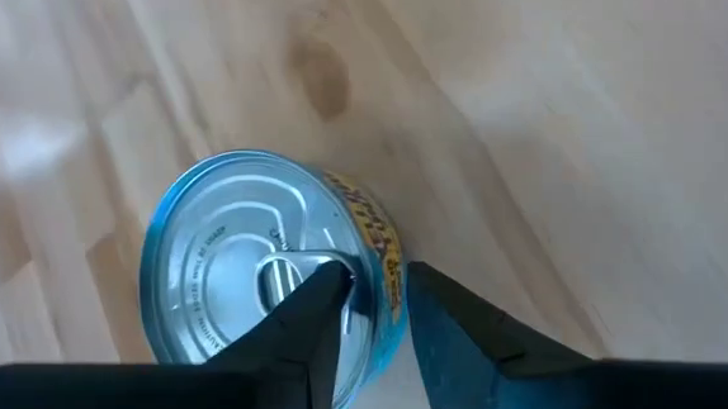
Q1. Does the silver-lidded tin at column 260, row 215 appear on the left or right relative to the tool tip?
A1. left

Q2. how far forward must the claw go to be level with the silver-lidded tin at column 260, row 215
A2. around 0.6 centimetres

